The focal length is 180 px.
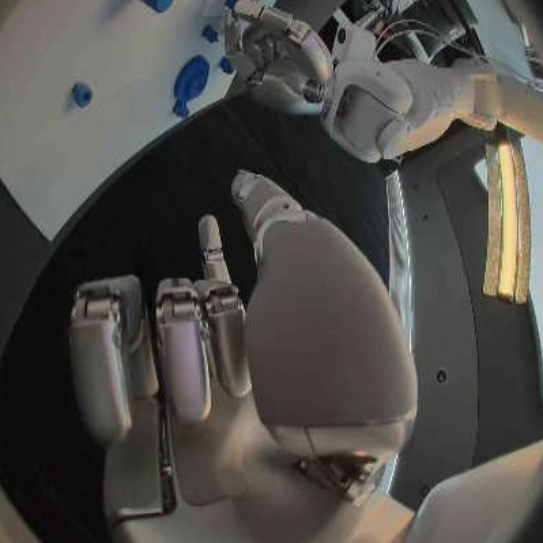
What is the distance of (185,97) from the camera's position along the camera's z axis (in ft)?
0.636

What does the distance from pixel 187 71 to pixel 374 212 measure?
6.399ft

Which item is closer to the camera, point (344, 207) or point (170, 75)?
point (170, 75)

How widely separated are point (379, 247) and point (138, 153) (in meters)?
1.856

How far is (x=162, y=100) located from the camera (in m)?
0.171

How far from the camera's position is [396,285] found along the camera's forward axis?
1532 mm

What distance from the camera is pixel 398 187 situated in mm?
2139

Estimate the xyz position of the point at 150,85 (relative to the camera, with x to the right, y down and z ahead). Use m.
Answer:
(-0.132, -0.166, 0.133)

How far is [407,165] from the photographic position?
7.098 ft

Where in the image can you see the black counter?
[142,207]

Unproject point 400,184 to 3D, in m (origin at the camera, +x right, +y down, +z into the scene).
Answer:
(1.857, -0.965, 2.129)

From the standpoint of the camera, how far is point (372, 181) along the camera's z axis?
6.132 ft

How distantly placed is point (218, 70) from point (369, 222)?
1.663 metres

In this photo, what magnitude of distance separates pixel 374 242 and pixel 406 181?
4.468ft

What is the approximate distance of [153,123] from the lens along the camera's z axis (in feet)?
0.618

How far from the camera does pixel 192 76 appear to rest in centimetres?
17.2
